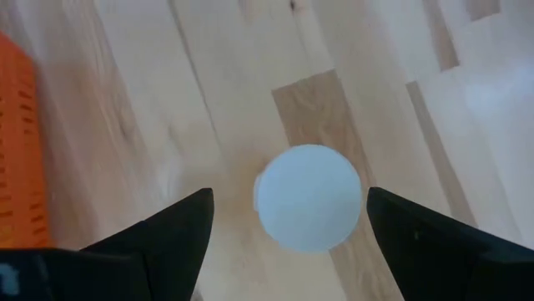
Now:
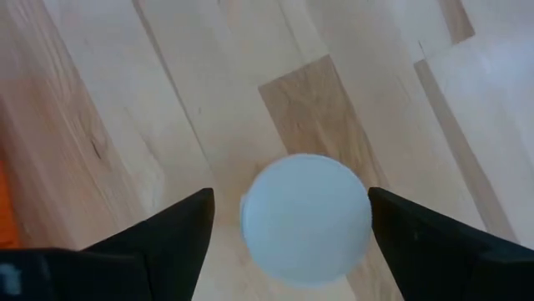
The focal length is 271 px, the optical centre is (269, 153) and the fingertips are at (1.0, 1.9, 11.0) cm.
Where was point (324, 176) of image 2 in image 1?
[326, 165]
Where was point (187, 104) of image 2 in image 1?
[208, 101]
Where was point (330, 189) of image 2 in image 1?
[330, 176]
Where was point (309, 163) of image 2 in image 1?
[314, 153]
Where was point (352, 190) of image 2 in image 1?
[348, 178]
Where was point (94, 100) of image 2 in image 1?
[126, 86]
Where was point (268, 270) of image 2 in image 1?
[275, 237]
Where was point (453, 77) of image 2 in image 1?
[439, 99]
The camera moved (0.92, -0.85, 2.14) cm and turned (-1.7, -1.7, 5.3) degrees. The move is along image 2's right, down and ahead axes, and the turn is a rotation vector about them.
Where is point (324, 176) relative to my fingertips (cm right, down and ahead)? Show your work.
Same point in image 1: (326, 165)
Lens distortion: small
With the camera's turn undone = (326, 165) rotated by (1.7, 1.7, -5.3) degrees = (335, 151)
Disparity in y = 151 - 176 = -25 px
Pixels from centre = 151 - 153 = -2 px
Depth = (focal length * move down - pixels from centre * move ahead) / disparity = (271 * (-0.85) - (-2) * 2.14) / (-25) = (-230.35 - (-4.28)) / (-25) = -226.07 / (-25) = 9.0 cm
Right of the camera = (x - centre x) * depth / focal length = (324 - 269) * 9.0 / 271 = 1.8 cm
Down from the camera = (y - centre y) * depth / focal length = (176 - 153) * 9.0 / 271 = 0.8 cm
From the fingertips = (right, down, depth) - fingertips = (1.8, 0.8, 9.0) - (1.0, 1.9, 11.0) = (0.8, -1.1, -2.0) cm
If I closed now, would that point be between the fingertips? maybe
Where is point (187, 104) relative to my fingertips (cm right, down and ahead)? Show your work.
Same point in image 1: (208, 101)
Lens distortion: small
With the camera's turn undone = (208, 101) rotated by (1.7, 1.7, -5.3) degrees = (211, 98)
Disparity in x = 211 - 187 = 24 px
Pixels from centre = 211 - 269 = -58 px
Depth = (focal length * move right - pixels from centre * move ahead) / disparity = (271 * 0.92 - (-58) * 2.14) / 24 = (249.32 - (-124.12)) / 24 = 373.44 / 24 = 15.6 cm
Right of the camera = (x - centre x) * depth / focal length = (187 - 269) * 15.6 / 271 = -4.7 cm
Down from the camera = (y - centre y) * depth / focal length = (104 - 153) * 15.6 / 271 = -2.8 cm
From the fingertips = (right, down, depth) - fingertips = (-4.7, -2.8, 15.6) - (1.0, 1.9, 11.0) = (-5.7, -4.7, 4.6) cm
If I closed now, would that point be between the fingertips? no
